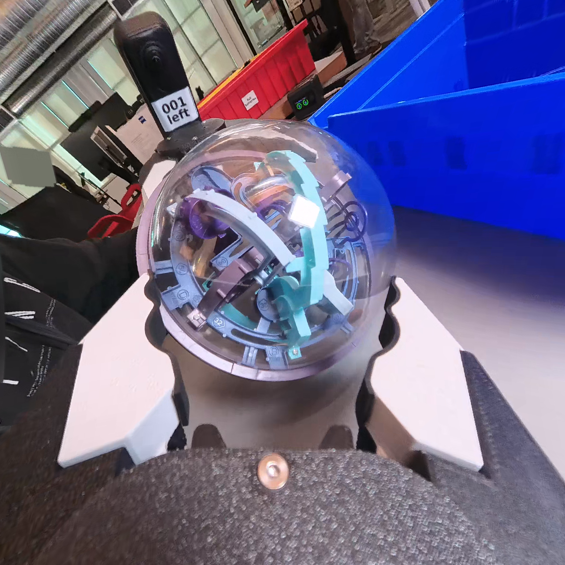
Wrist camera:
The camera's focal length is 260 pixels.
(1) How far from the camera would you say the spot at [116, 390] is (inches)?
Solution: ~2.6 in.
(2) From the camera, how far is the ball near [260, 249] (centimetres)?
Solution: ~11.4 cm.
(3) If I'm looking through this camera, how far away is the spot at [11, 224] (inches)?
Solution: ~38.0 in.
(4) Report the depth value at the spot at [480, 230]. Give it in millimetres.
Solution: ~201 mm.
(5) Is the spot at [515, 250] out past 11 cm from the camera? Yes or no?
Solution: Yes.
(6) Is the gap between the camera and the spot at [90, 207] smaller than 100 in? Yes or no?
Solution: Yes.
